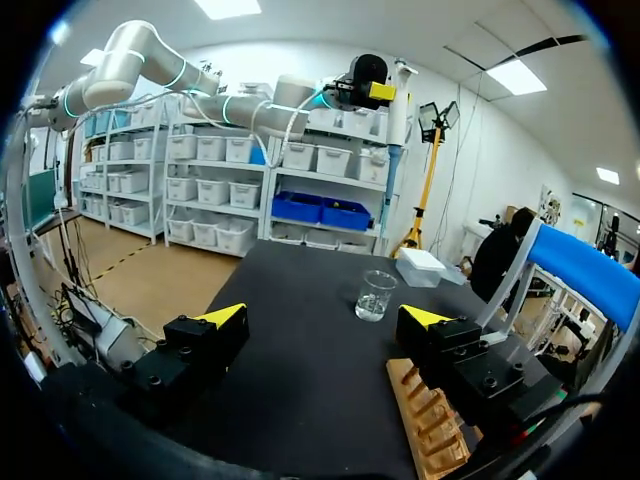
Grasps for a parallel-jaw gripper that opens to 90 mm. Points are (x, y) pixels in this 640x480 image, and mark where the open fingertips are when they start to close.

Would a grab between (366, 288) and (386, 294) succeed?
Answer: No

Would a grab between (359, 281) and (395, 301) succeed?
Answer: Yes

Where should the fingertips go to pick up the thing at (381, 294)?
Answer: [[355, 285], [397, 298]]

